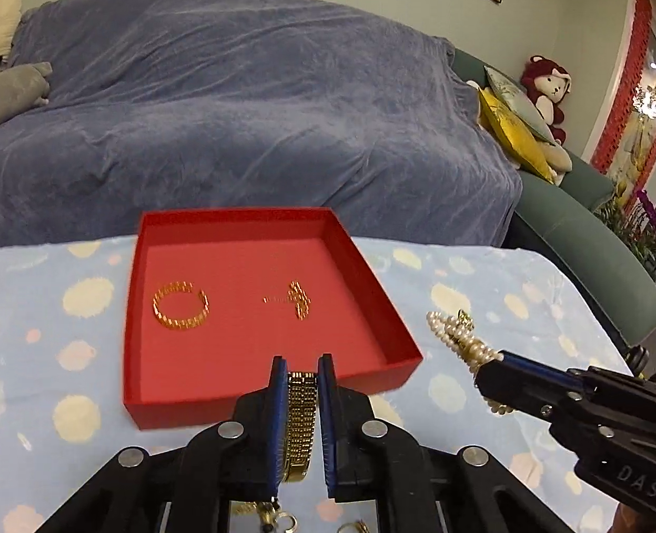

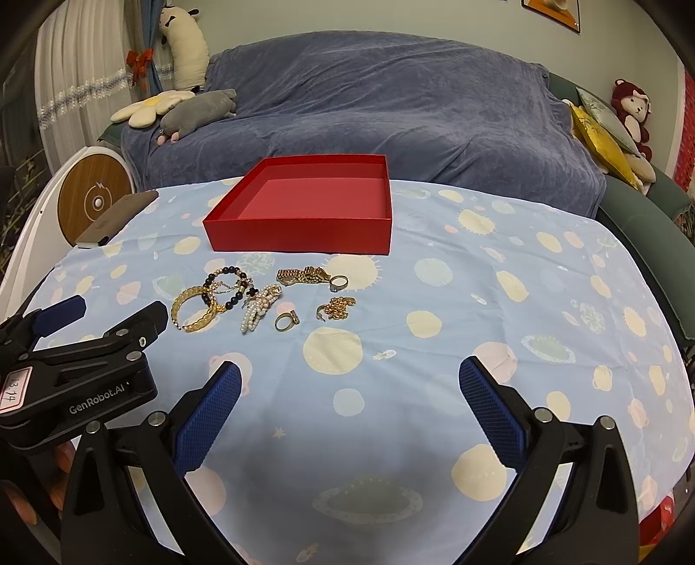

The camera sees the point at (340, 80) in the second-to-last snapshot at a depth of 1103 mm.
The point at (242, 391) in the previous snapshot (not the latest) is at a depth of 255 mm.
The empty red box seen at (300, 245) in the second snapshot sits 322 mm from the camera.
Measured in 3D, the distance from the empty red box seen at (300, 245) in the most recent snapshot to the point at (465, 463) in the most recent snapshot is 287 mm.
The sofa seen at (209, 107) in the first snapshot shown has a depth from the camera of 832 mm.
